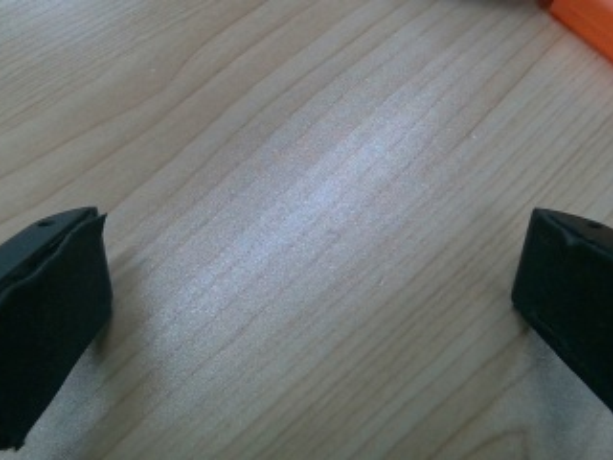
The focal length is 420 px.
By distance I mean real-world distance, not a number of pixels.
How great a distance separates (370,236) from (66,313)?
6.7 cm

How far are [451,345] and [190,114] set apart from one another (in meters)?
0.089

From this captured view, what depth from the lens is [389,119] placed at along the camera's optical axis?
117 millimetres

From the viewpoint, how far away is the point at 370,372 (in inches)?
3.56

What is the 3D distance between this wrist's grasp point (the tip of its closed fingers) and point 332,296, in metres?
0.019

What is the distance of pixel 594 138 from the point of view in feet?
0.390

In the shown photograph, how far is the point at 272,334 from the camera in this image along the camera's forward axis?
0.302ft

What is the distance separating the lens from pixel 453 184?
11.0 centimetres

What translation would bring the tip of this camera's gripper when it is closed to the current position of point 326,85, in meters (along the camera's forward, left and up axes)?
(0.007, -0.001, 0.048)

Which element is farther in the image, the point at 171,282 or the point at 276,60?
the point at 276,60

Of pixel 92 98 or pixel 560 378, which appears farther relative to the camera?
pixel 92 98

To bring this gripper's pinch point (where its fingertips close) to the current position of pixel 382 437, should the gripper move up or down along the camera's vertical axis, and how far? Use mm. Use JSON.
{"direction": "down", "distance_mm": 36}

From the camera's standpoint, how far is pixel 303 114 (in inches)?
4.56

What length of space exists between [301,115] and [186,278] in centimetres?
5.5

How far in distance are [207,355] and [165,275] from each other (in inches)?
0.84

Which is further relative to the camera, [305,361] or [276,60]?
[276,60]

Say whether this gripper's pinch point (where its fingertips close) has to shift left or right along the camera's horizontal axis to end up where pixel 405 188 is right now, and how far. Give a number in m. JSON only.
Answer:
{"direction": "right", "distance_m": 0.021}

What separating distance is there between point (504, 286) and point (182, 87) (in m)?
0.100

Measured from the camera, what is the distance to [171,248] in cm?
9.8

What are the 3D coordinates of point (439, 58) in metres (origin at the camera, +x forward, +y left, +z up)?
(0.127, -0.040, 0.052)

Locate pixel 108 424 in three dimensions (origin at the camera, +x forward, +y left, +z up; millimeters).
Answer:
(82, 41, -40)

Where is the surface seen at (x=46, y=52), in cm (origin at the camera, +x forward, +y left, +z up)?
(11.9, 7.8, 5.3)

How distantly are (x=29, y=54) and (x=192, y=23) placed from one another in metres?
0.049

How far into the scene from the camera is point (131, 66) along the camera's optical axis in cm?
11.9

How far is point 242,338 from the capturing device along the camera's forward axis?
91 millimetres
